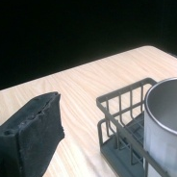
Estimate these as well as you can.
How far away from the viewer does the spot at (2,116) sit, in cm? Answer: 43.3
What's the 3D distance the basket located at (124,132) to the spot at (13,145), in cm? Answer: 17.0
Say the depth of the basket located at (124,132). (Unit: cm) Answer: 22.2
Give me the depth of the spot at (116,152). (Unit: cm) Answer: 30.3
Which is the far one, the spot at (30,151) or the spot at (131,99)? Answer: spot at (131,99)
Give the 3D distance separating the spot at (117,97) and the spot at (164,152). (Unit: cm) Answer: 27.0
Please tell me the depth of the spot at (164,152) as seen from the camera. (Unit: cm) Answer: 17.1
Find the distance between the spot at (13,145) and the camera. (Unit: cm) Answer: 6.6
